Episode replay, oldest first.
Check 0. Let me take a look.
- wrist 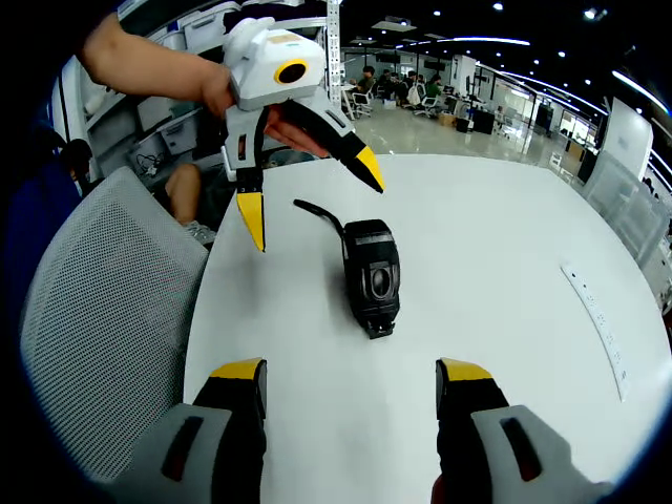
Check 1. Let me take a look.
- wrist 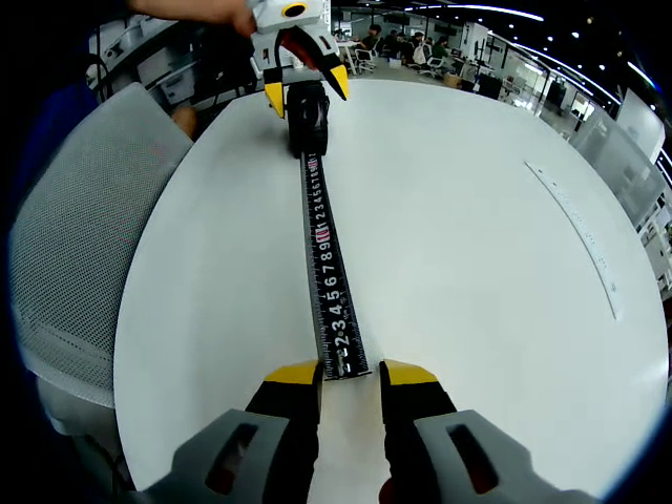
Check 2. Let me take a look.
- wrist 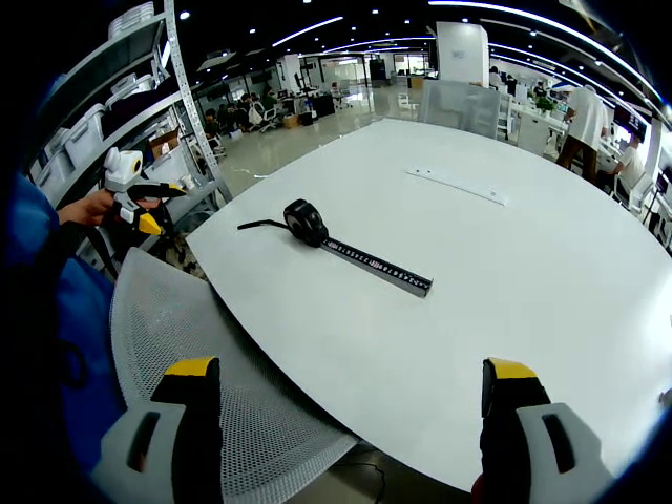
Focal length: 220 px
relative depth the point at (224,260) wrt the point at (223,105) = -152.4 in
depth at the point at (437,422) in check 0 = 5.7 in
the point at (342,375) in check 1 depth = 4.2 in
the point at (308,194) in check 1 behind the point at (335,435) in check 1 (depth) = 3.5 in
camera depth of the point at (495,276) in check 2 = 13.0 in
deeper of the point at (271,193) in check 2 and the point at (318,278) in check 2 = the point at (271,193) in check 2
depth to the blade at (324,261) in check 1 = 5.9 in
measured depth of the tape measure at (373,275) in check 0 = 7.3 in
